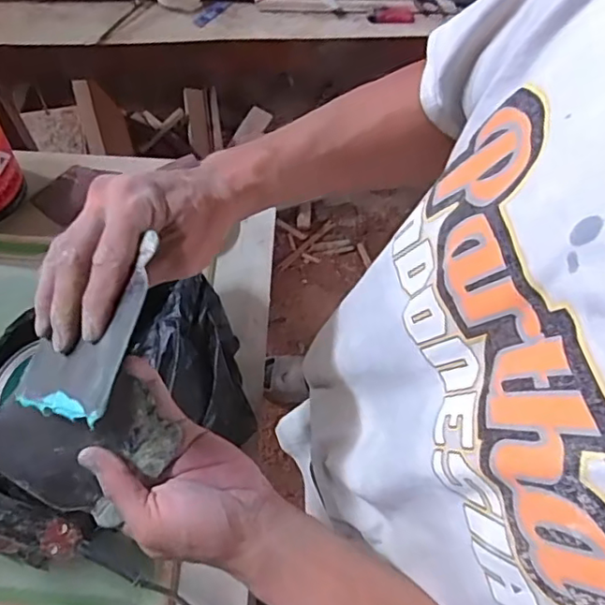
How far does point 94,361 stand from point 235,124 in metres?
1.649

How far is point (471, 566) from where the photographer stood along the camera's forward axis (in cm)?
32.0

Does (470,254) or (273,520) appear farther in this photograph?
(273,520)

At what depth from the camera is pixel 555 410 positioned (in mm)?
243

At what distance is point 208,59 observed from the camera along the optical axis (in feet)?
3.511

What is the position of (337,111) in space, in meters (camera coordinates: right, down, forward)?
(0.026, -0.152, 0.475)

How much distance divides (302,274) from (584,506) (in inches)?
59.58

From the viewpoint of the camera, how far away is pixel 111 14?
1.040 m

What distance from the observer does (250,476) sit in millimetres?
410

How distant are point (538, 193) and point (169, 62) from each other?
0.950 metres

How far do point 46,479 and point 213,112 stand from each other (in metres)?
1.618

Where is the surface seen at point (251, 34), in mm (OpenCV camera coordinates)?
(-95, -477, 1040)

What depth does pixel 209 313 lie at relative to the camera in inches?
27.04

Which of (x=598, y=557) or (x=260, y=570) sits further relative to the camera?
(x=260, y=570)

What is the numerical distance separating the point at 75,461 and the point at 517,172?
0.325 m

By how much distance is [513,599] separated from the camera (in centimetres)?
28.1

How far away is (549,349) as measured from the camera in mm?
254

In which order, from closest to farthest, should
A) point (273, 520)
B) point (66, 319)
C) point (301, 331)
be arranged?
1. point (66, 319)
2. point (273, 520)
3. point (301, 331)

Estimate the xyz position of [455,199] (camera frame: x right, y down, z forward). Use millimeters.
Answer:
(82, -56, 333)

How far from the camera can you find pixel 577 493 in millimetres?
231

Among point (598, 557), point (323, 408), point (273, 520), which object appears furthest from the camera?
point (323, 408)

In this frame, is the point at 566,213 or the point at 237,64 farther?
the point at 237,64

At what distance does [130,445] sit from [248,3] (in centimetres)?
93.5
